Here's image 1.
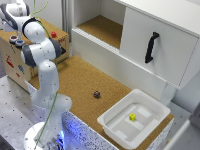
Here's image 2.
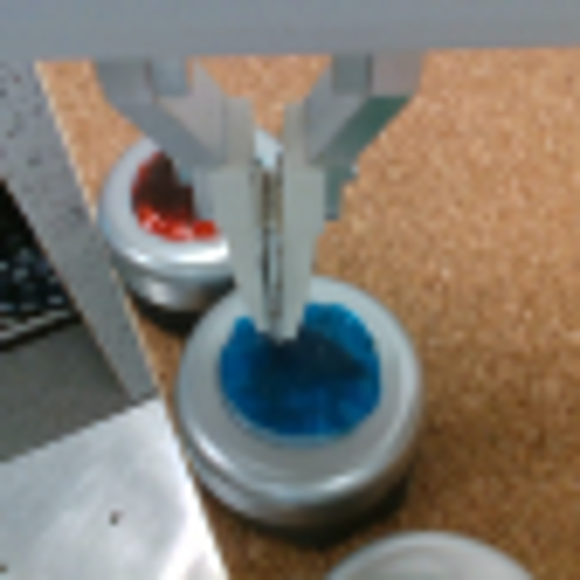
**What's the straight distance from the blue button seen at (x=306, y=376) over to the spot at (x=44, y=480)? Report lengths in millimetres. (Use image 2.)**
The segment joining the blue button seen at (x=306, y=376) and the spot at (x=44, y=480) has a length of 583 millimeters.

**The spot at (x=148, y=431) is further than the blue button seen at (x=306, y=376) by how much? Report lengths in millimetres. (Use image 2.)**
The distance from the camera to the spot at (x=148, y=431) exceeds that to the blue button seen at (x=306, y=376) by 525 millimeters.

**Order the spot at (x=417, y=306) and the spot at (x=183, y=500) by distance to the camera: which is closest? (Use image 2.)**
Of the spot at (x=417, y=306) and the spot at (x=183, y=500), the camera is closer to the spot at (x=417, y=306).

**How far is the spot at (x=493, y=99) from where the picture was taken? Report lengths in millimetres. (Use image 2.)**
By my estimate, the spot at (x=493, y=99) is 295 millimeters from the camera.

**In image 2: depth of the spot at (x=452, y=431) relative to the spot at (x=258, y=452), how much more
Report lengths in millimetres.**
The spot at (x=452, y=431) is more remote from the camera than the spot at (x=258, y=452) by 40 millimeters.

